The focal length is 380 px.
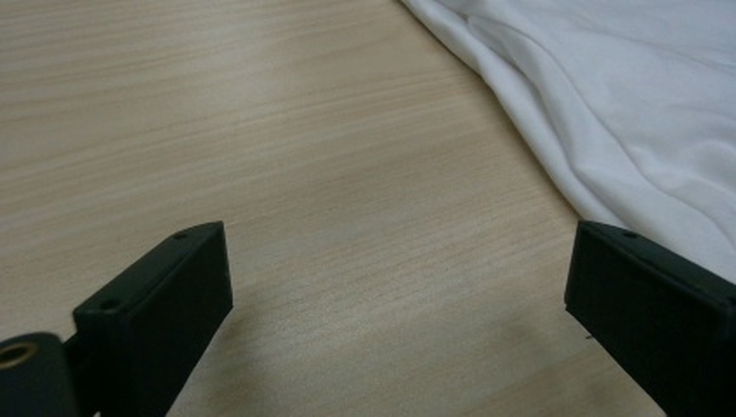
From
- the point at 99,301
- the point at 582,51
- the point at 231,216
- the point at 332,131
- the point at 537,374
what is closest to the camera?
the point at 99,301

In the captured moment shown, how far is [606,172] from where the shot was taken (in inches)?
5.35

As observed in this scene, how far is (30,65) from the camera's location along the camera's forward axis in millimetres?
154

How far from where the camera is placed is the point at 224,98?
0.491 feet

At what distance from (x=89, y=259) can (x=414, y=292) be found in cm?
9.7

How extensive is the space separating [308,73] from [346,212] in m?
0.072

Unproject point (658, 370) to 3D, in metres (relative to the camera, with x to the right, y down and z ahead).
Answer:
(0.052, 0.029, 0.067)

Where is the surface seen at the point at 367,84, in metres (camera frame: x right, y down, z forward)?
(0.000, -0.053, 0.160)

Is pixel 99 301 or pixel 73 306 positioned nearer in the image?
pixel 99 301

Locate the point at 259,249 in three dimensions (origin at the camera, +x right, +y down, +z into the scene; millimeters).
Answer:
(-33, 12, 116)

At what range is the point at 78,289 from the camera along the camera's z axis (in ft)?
0.347

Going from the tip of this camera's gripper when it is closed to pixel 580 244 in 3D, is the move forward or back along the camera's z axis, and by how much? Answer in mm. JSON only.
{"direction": "back", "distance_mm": 30}

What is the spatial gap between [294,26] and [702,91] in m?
0.186

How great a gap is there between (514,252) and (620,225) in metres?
0.040

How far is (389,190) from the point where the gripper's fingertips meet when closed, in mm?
22

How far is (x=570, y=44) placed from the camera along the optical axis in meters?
0.178

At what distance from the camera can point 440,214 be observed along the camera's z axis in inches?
4.97

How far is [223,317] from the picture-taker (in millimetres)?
83

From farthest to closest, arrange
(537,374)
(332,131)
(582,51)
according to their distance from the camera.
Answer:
(582,51), (332,131), (537,374)

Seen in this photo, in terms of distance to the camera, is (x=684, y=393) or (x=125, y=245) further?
(x=125, y=245)

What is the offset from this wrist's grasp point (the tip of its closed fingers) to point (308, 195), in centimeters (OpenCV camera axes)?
(-3.0, -1.2, 1.4)

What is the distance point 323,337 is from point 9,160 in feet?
0.407

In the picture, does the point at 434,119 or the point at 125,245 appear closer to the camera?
the point at 125,245

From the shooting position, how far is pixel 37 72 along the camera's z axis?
15.2 centimetres

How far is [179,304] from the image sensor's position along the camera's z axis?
2.65 inches

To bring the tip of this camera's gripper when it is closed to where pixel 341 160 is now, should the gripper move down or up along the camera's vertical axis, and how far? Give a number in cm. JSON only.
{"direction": "up", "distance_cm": 2.5}

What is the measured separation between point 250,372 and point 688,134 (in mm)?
181
